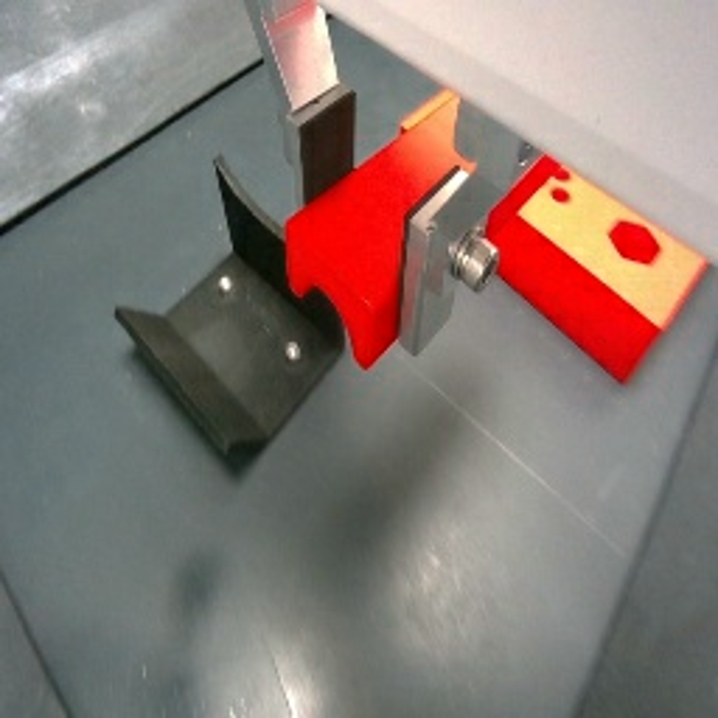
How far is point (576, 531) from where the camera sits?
265 millimetres

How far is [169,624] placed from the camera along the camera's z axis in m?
0.243

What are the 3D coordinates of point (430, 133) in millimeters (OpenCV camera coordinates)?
(29, -63, 161)

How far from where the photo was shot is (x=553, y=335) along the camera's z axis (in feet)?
1.092

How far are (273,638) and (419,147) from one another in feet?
0.666

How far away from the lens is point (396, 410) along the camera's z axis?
304mm

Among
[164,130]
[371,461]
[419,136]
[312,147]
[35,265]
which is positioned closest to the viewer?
[312,147]

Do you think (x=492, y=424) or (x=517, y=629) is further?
(x=492, y=424)

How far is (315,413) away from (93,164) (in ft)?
0.984

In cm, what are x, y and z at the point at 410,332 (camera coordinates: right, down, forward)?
(1.8, -0.6, 12.8)

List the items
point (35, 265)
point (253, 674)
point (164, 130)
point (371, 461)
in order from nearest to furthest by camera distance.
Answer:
point (253, 674) < point (371, 461) < point (35, 265) < point (164, 130)

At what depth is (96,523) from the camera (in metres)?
0.268

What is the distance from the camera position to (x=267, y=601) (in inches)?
9.78

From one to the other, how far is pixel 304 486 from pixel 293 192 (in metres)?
0.222

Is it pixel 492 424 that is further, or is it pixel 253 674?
pixel 492 424

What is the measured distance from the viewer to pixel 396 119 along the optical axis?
1.510ft

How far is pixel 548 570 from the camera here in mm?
255

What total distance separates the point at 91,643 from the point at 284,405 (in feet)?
0.487

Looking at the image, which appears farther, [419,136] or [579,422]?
[579,422]

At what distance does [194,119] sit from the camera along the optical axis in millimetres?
462

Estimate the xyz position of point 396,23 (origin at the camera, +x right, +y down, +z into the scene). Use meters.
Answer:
(0.009, -0.048, 0.082)

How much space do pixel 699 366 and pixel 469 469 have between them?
0.623 ft

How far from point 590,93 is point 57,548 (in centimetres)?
31.3
